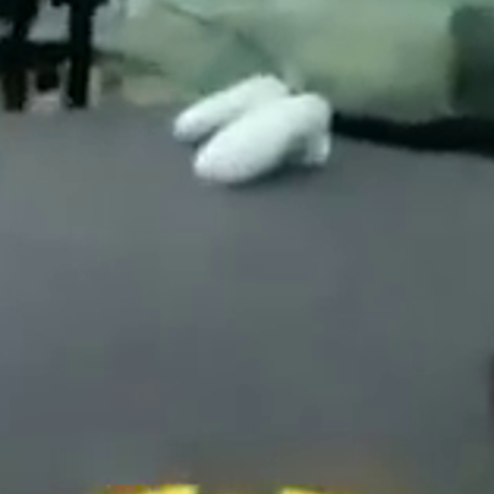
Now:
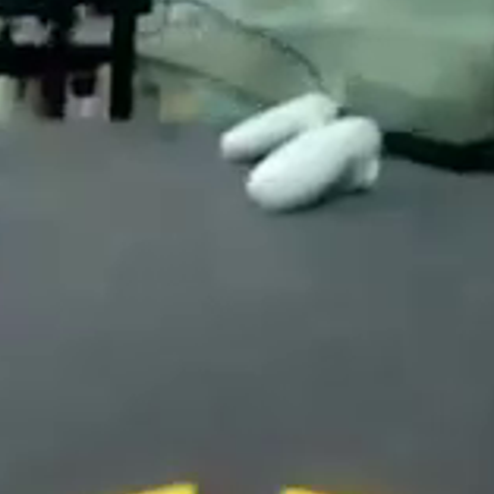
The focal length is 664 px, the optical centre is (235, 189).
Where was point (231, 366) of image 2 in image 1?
[181, 337]
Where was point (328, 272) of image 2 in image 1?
[281, 248]
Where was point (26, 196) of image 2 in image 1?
out of view
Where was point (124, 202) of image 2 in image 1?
[78, 186]
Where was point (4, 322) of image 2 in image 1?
out of view
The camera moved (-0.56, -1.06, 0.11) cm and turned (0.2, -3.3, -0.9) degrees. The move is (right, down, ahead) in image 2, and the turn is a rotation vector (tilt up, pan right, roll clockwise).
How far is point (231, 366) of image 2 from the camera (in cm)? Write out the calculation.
Match in image 1: (181, 337)
Lens distortion: small
Corrected for the turn = (181, 337) rotated by (-0.2, 3.3, 0.9) degrees = (217, 338)
Disparity in y = 338 − 366 = -28 px
Pixels from centre = 338 − 189 = 149 px
Depth = (focal length × move down − pixels from centre × move ahead) / disparity = (664 × (-1.06) − 149 × 0.11) / (-28) = (-703.84 − 16.39) / (-28) = -720.23 / (-28) = 25.7 cm
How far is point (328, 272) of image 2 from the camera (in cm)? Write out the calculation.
Match in image 1: (281, 248)
Lens distortion: small
Corrected for the turn = (281, 248) rotated by (-0.2, 3.3, 0.9) degrees = (319, 252)
Disparity in y = 252 − 272 = -20 px
Pixels from centre = 252 − 189 = 63 px
Depth = (focal length × move down − pixels from centre × move ahead) / disparity = (664 × (-1.06) − 63 × 0.11) / (-20) = (-703.84 − 6.93) / (-20) = -710.77 / (-20) = 35.5 cm
